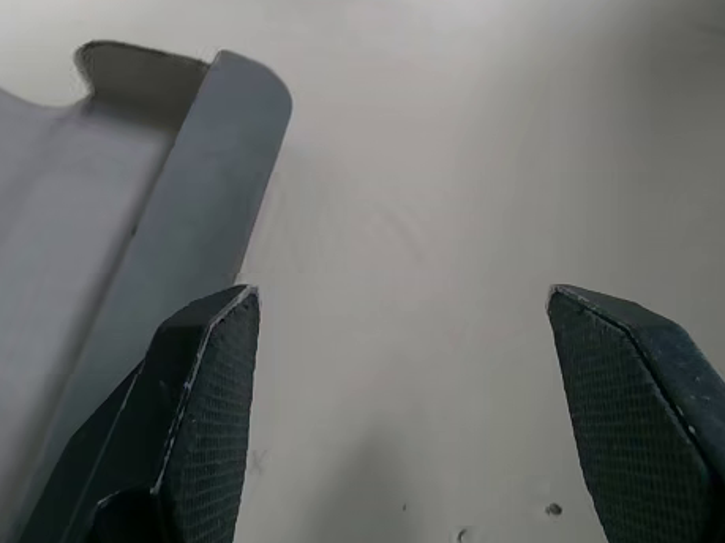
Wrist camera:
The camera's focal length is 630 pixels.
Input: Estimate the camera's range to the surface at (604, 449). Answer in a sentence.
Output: I'd say 0.084 metres.
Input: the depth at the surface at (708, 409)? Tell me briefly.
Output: 0.065 metres from the camera.
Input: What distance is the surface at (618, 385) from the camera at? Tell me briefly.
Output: Maybe 0.078 metres.
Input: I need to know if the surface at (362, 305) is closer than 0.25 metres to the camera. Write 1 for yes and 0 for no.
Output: 1
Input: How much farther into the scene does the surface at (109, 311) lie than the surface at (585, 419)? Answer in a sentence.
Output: Depth difference is 0.026 metres.
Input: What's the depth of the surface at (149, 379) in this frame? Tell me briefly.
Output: Roughly 0.070 metres.
